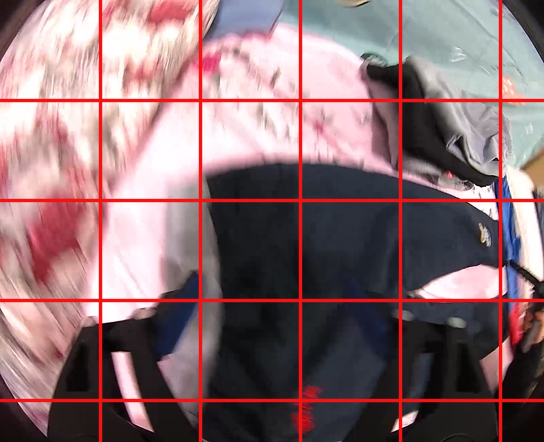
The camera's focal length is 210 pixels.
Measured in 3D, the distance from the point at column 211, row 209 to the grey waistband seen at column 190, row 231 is three centimetres.
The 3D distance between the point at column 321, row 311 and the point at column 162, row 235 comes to sixteen centimetres.
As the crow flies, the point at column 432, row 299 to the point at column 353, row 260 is fifteen centimetres.
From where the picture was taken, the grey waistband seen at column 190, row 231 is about eighteen centimetres away.
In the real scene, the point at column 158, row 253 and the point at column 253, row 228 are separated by nine centimetres, point to point.
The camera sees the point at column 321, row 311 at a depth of seventeen centimetres.
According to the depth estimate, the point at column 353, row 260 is nineteen centimetres from the camera.
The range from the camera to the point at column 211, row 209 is nineteen centimetres.
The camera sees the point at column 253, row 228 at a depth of eighteen centimetres.
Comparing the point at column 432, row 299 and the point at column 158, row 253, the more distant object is the point at column 432, row 299.
